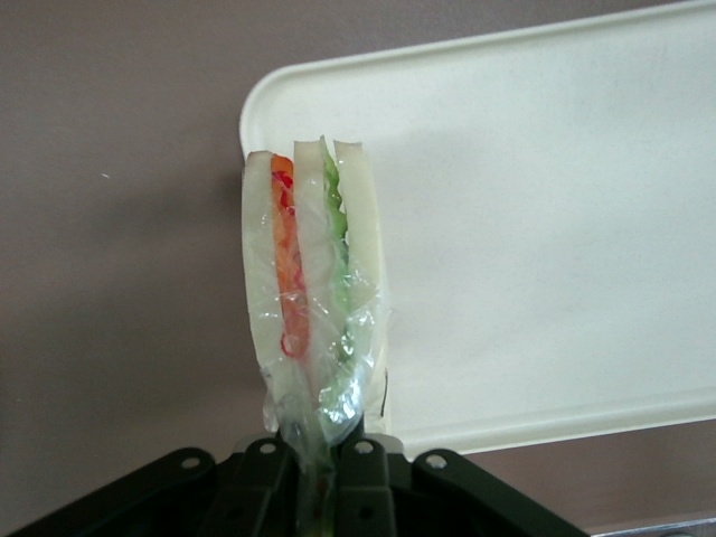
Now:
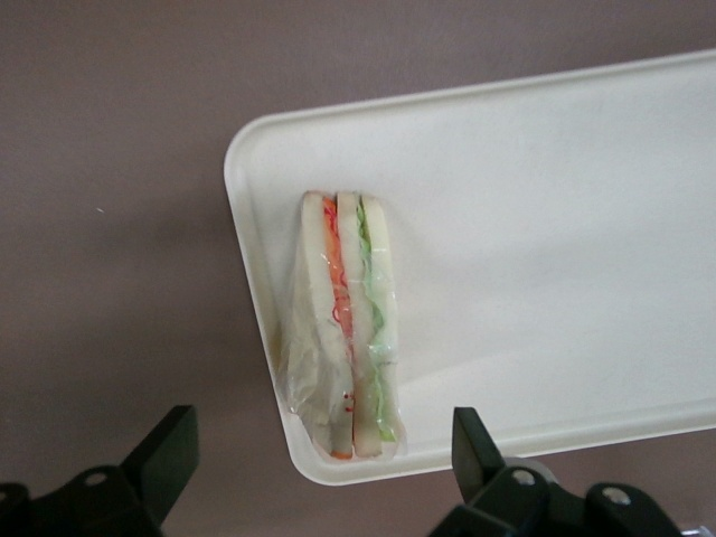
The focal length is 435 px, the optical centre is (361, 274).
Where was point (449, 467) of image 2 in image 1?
[479, 450]
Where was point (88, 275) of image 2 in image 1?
[95, 246]
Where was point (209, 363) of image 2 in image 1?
[226, 340]
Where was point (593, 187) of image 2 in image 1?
[649, 147]
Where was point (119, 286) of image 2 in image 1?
[128, 259]
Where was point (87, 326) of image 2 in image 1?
[96, 301]
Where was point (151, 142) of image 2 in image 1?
[159, 98]
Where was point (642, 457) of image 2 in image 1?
[685, 441]
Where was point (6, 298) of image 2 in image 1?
[8, 271]
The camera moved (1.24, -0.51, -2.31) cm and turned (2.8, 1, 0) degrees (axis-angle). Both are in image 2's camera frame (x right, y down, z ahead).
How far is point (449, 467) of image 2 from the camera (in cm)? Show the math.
In image 1: (479, 450)
Lens distortion: small
Corrected for the turn = (479, 450) rotated by (-2.8, -1, 0) degrees = (473, 474)
Shift in x = 473 − 449 = 24 px
Pixels from centre = 473 − 361 = 112 px
Depth = (focal length × move right − pixels from centre × move ahead) ÷ shift = (435 × 1.24 − 112 × (-2.31)) ÷ 24 = (539.4 − (-258.72)) ÷ 24 = 798.12 ÷ 24 = 33.3 cm
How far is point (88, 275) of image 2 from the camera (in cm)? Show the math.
In image 1: (95, 246)
Lens distortion: small
Corrected for the turn = (95, 246) rotated by (-2.8, -1, 0) degrees = (85, 267)
Shift in y = 267 − 275 = -8 px, too small to triangulate
Estimated depth ≈ 28.3 cm
